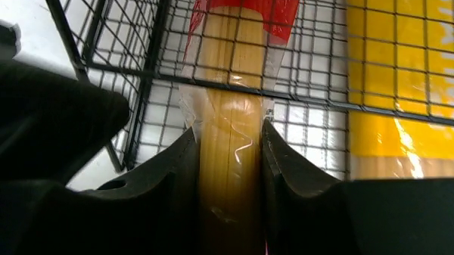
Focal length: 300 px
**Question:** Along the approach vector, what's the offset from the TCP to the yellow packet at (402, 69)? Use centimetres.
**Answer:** 3.6 cm.

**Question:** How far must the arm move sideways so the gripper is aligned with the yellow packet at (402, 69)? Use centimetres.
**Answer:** Right 9.7 cm.

